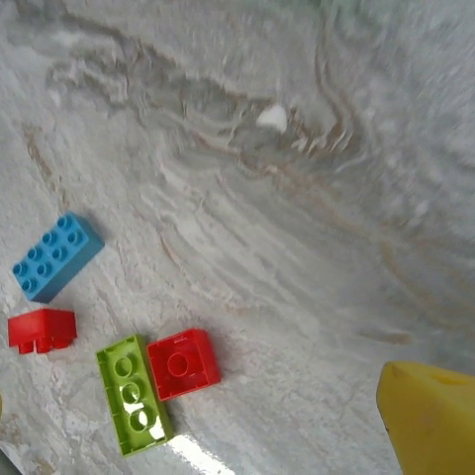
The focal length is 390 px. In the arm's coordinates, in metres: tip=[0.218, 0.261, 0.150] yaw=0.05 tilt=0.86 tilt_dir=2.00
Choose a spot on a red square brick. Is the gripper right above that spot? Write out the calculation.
Red square brick: at (181, 363)
Going straight down, the gripper lands at: (287, 375)
Gap right in the picture ≈ -0.056 m
Gap up in the picture ≈ 0.007 m
Picture right, in the arm's axes = (cos(yaw), sin(yaw)) = (cos(0.05), sin(0.05)) = (0.999, 0.050)
Picture up, in the arm's axes = (-sin(yaw), cos(yaw)) = (-0.050, 0.999)
Move = gap right * picture right + gap up * picture up = -0.056 * (0.999, 0.050) + 0.007 * (-0.050, 0.999) = (-0.056, 0.004) m
New position = tip + move = (0.218, 0.261) + (-0.056, 0.004) = (0.162, 0.265) m
Distance to move = sqrt((-0.056)^2 + 0.004^2) = 0.056 m
Lined up (within 0.02 m)? 0.056 >= 0.02, so no
